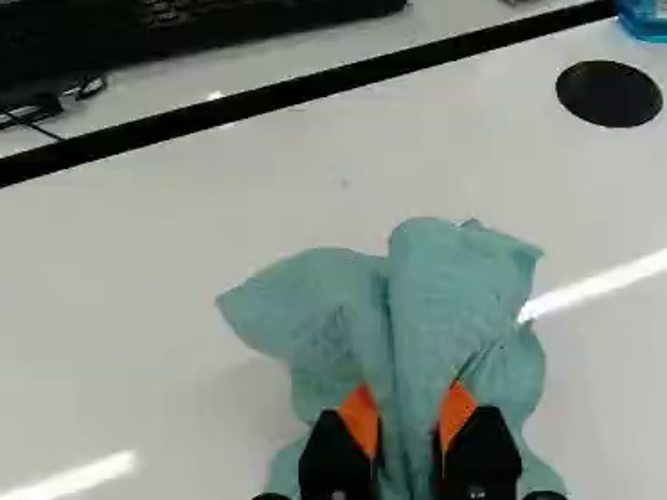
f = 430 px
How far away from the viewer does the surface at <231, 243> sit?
In camera coordinates, the surface at <231, 243> has a depth of 32.4 cm.
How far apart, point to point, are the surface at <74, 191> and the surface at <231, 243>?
Measured in 3D, the distance from the surface at <74, 191> to the surface at <231, 243> is 13.9 cm.
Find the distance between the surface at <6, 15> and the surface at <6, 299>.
The straight-line distance between the surface at <6, 15> and the surface at <6, 299> is 29.8 cm.
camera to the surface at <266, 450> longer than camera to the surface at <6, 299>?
No.
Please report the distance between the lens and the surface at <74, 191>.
The surface at <74, 191> has a depth from the camera of 37.5 cm.
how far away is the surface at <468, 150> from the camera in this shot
The surface at <468, 150> is at a depth of 34.8 cm.
